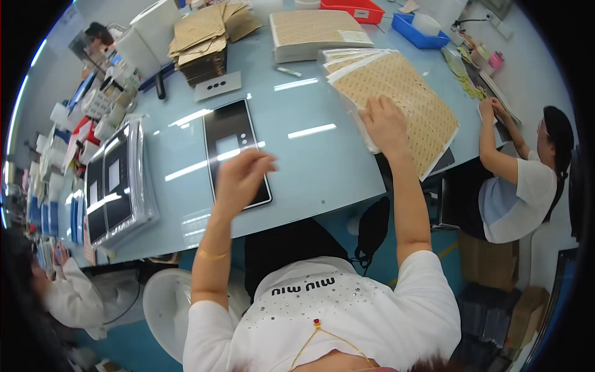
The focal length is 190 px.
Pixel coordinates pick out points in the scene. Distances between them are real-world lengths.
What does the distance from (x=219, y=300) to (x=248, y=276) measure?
0.887 ft

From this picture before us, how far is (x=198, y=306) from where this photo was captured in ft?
0.84

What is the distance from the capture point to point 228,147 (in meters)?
0.42

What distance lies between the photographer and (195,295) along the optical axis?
0.961ft

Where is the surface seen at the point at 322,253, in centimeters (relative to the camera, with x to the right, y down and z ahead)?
(9.7, 19.6, 60.3)

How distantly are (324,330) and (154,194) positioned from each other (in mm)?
473

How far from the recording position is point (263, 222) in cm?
38.4

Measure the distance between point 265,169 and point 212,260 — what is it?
0.18 m

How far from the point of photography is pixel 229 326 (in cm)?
24.2

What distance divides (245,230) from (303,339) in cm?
24.7

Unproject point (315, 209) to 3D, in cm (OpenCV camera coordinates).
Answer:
(4.6, 3.4, 39.0)

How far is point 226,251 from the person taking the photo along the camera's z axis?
0.32 meters

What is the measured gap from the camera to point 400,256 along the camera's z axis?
13.53 inches

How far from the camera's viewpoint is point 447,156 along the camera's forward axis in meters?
0.44

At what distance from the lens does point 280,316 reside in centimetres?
22.4

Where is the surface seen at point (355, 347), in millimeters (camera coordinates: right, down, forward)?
(67, 166, 148)
